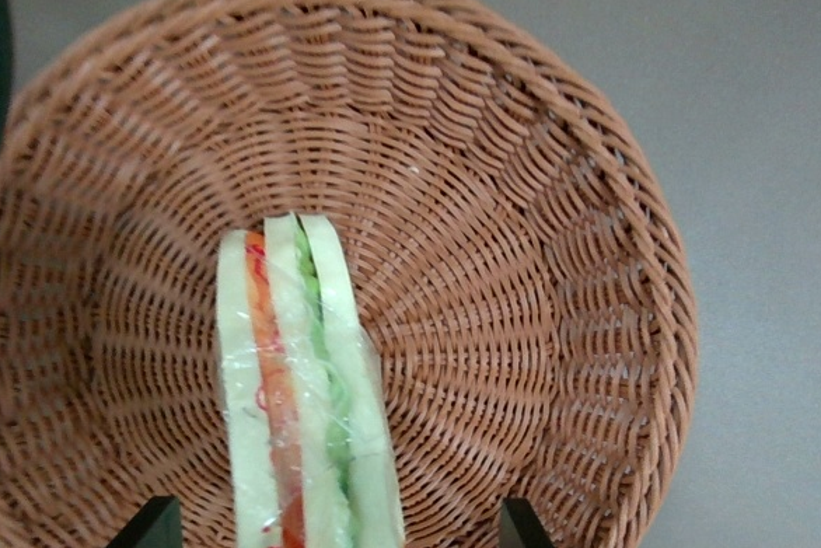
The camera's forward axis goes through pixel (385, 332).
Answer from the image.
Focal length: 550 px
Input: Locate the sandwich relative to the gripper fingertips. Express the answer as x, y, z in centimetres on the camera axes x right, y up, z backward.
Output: [-1.2, 2.0, -0.3]
